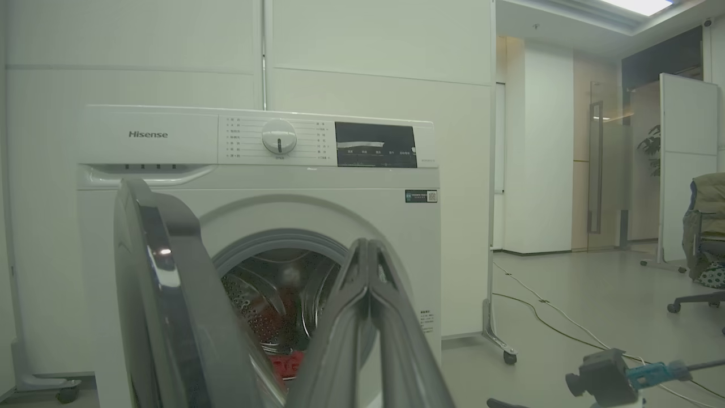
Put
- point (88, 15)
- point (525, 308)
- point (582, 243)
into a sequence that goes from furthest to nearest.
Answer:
point (582, 243) → point (525, 308) → point (88, 15)

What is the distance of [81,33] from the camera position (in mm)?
707

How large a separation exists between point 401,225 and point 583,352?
1.25 m

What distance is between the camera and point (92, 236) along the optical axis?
0.34 meters

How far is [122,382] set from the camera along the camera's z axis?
35.7 cm

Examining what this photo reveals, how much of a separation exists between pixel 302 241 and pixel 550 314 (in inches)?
64.26

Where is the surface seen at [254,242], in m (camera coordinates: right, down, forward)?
(-0.165, 0.068, 0.419)

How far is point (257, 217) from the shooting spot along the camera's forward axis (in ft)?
1.34

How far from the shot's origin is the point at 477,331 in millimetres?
1168

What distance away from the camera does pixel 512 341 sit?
1205 mm

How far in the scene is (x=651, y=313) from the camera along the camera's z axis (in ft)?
4.78

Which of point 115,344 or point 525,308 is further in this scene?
point 525,308

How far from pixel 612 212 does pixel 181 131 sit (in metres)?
4.33

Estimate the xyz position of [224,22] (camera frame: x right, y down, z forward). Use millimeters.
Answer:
(-406, -516, 782)

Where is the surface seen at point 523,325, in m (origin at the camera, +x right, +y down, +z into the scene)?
(0.806, 0.635, 1.355)

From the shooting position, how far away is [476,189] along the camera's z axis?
106.8 cm

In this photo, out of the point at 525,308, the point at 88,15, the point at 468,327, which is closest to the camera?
the point at 88,15

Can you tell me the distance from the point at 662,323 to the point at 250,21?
2.30 metres

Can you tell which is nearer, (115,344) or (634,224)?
(115,344)

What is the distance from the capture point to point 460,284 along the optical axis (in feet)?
3.65

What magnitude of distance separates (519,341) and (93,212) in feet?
4.90

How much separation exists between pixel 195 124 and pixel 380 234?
308 mm

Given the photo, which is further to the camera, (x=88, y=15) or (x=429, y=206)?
(x=88, y=15)
